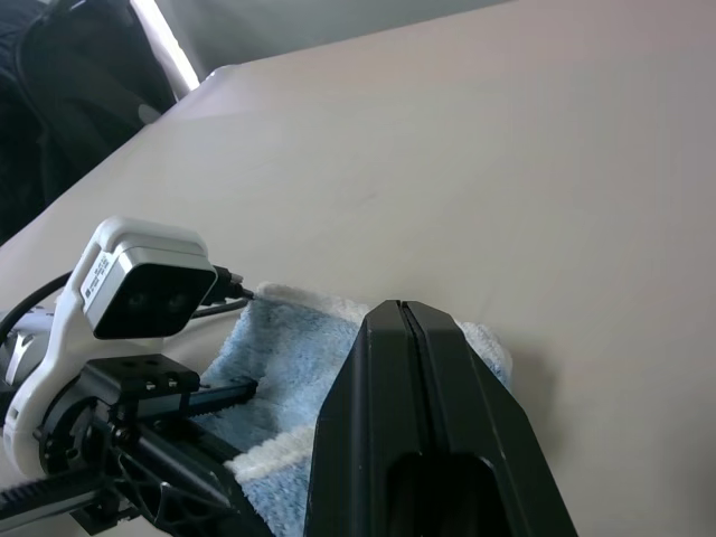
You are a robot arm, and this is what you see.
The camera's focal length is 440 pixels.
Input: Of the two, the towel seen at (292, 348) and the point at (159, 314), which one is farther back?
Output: The towel seen at (292, 348).
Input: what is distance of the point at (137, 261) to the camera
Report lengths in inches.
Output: 6.6 inches.
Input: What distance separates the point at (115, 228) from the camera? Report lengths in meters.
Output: 0.174 meters.
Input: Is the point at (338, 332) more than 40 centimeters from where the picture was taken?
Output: No.
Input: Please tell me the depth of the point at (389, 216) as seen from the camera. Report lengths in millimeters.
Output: 314 millimeters.
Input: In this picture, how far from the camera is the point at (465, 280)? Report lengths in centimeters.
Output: 25.0 centimeters.
